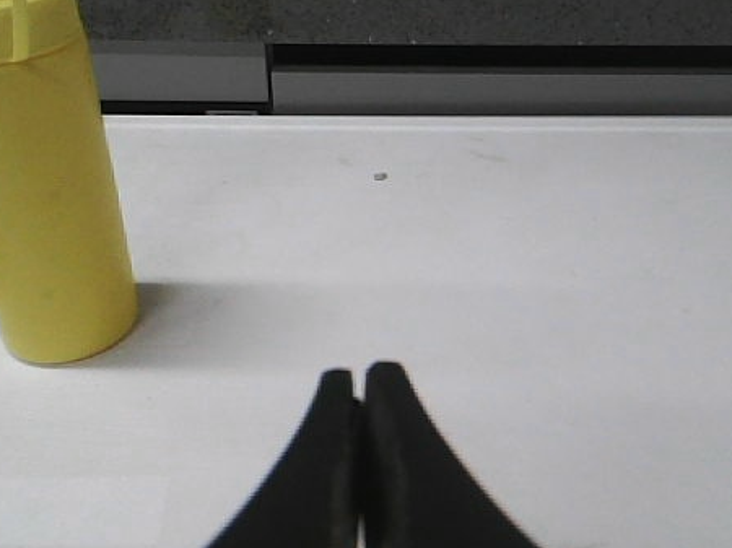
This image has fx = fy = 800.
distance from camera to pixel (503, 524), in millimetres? That's 77 millimetres.
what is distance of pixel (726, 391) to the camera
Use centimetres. I'd estimate 35.0 centimetres.
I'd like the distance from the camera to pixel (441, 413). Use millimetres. Its depth is about 340 millimetres.
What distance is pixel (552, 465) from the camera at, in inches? 12.5 inches or so.
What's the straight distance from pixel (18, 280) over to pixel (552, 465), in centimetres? Around 22.8 centimetres, point to point.
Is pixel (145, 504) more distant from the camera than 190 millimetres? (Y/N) Y.
